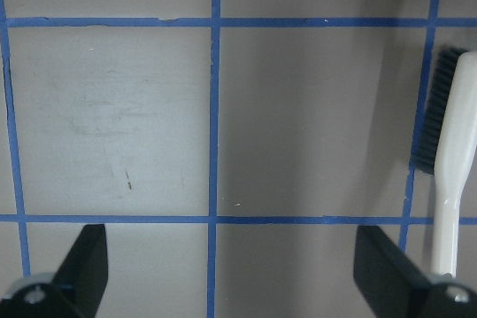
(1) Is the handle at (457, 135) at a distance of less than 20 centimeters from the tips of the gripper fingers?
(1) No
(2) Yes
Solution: 1
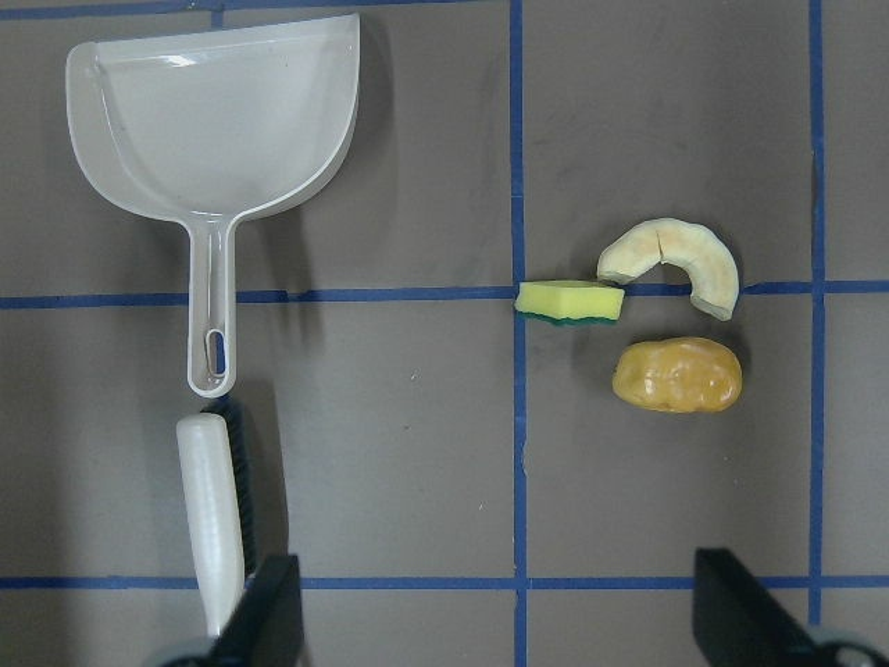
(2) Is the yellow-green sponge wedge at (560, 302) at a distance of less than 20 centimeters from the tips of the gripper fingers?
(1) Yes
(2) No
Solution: 2
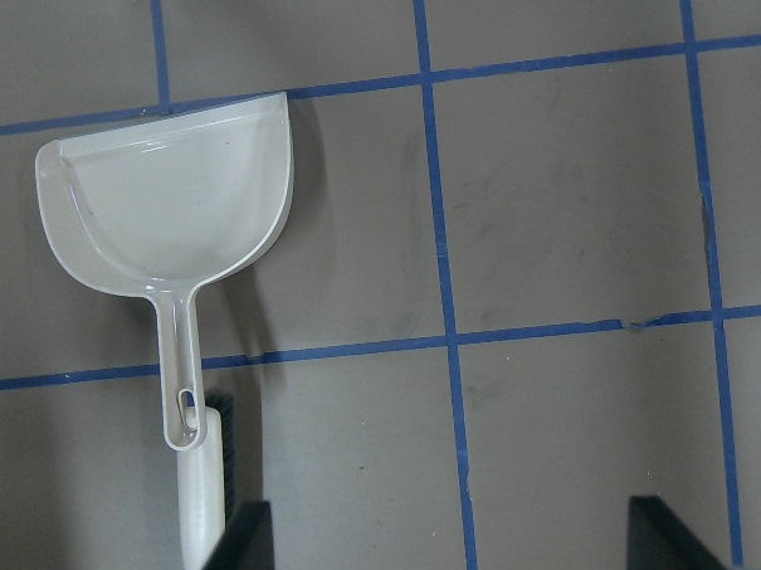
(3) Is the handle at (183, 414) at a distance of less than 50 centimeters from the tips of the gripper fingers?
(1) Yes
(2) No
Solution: 1
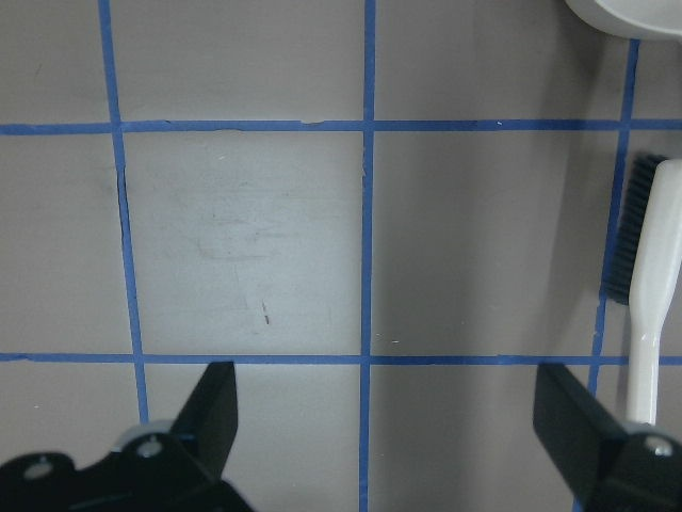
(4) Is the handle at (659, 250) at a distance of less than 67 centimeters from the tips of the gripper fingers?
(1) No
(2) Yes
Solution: 2
